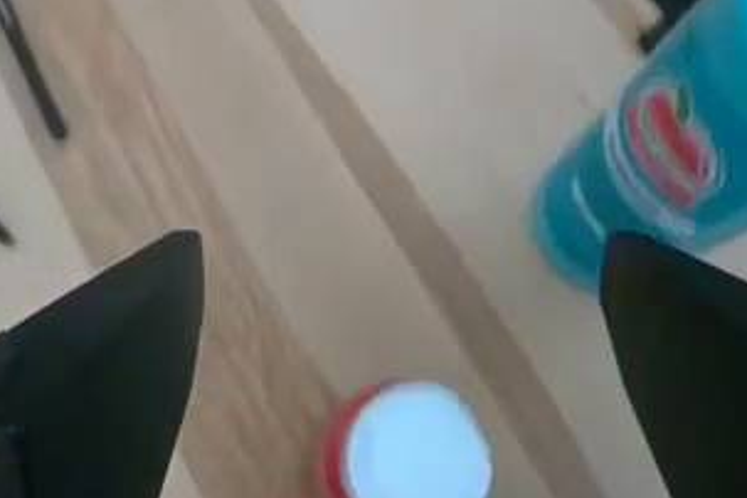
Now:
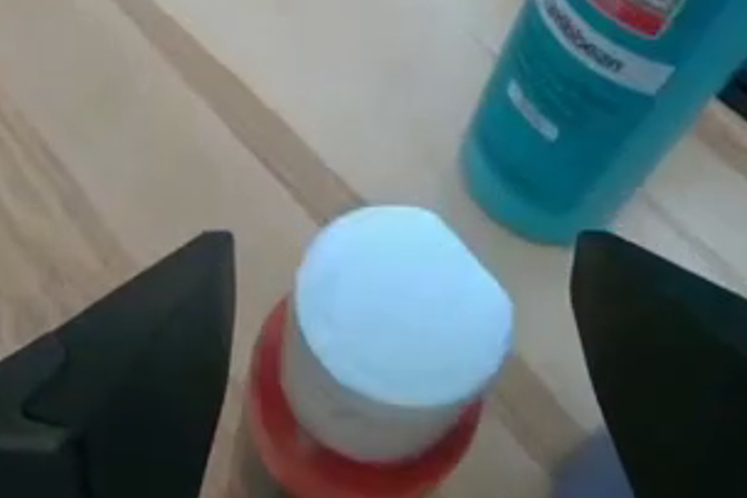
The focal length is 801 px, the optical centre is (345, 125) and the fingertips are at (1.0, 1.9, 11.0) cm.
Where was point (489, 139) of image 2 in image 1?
[552, 211]
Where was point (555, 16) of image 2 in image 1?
[615, 158]
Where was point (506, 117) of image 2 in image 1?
[567, 204]
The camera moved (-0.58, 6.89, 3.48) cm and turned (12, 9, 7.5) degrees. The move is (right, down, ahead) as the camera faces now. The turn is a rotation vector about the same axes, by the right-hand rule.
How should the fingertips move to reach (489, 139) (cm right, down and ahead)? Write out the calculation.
Match in image 1: (552, 211)
Lens distortion: small
Without the rotation = (552, 211) rotated by (-12, -9, -7.5) degrees = (448, 361)
Shift in y = 361 - 139 = 222 px
Pixels from centre = 361 - 125 = 236 px
Depth = (focal length × move down - pixels from centre × move ahead) / shift = (801 × 6.89 - 236 × 3.48) / 222 = (5518.89 - 821.28) / 222 = 4697.61 / 222 = 21.2 cm
Right of the camera = (x - centre x) × depth / focal length = (489 - 345) × 21.2 / 801 = 3.8 cm
Down from the camera = (y - centre y) × depth / focal length = (139 - 125) × 21.2 / 801 = 0.4 cm
From the fingertips = (right, down, depth) - fingertips = (3.8, 0.4, 21.2) - (1.0, 1.9, 11.0) = (2.8, -1.5, 10.2) cm
Would closing now pinch that exact spot? no
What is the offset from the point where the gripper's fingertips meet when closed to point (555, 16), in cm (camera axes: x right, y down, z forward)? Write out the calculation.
Match in image 1: (615, 158)
Lens distortion: small
Without the rotation = (615, 158) rotated by (-12, -9, -7.5) degrees = (499, 298)
Shift in y = 298 - 16 = 282 px
Pixels from centre = 298 - 125 = 173 px
Depth = (focal length × move down - pixels from centre × move ahead) / shift = (801 × 6.89 - 173 × 3.48) / 282 = (5518.89 - 602.04) / 282 = 4916.85 / 282 = 17.4 cm
Right of the camera = (x - centre x) × depth / focal length = (555 - 345) × 17.4 / 801 = 4.6 cm
Down from the camera = (y - centre y) × depth / focal length = (16 - 125) × 17.4 / 801 = -2.4 cm
From the fingertips = (right, down, depth) - fingertips = (4.6, -2.4, 17.4) - (1.0, 1.9, 11.0) = (3.6, -4.3, 6.4) cm
Would closing now pinch that exact spot? no
